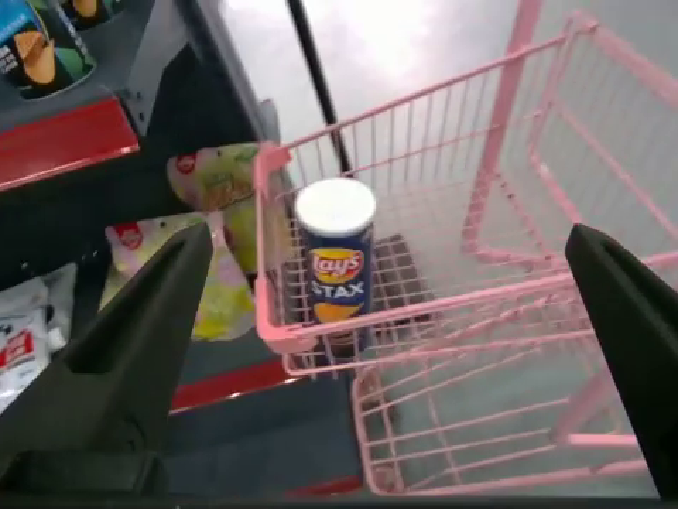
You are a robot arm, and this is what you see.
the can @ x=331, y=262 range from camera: 39.5 cm
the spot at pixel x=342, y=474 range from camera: 91.8 cm
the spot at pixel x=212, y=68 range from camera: 64.1 cm
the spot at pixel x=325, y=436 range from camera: 97.1 cm
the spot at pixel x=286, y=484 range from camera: 93.5 cm
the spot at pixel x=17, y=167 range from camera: 36.8 cm
